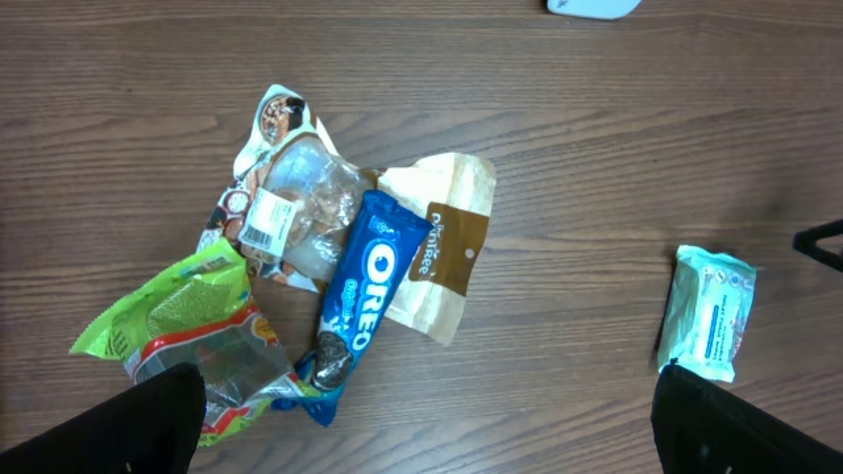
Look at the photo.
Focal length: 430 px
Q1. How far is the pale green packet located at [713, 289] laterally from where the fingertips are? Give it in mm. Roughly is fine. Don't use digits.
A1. Right by two hundred seventy-one millimetres

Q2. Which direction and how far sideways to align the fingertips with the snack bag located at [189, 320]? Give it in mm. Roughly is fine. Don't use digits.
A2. Left by one hundred seventy-one millimetres

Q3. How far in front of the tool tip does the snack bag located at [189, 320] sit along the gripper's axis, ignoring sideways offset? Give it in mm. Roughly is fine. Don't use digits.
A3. One hundred eighty-one millimetres

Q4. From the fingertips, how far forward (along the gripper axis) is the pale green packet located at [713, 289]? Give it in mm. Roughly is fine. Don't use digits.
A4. Two hundred sixty-six millimetres

